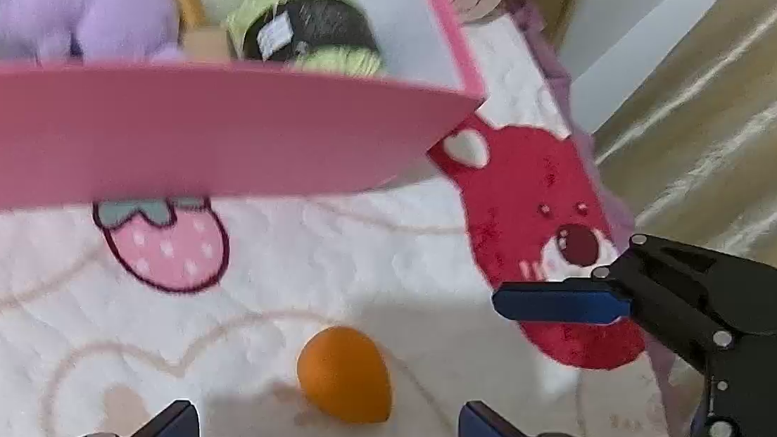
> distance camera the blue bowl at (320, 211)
The camera can't see the blue bowl from here.
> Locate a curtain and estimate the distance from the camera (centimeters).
(741, 65), 45.9cm
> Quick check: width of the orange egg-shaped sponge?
4.5cm.
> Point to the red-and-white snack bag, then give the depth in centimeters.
I can't see the red-and-white snack bag here.
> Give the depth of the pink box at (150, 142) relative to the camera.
20.6cm.
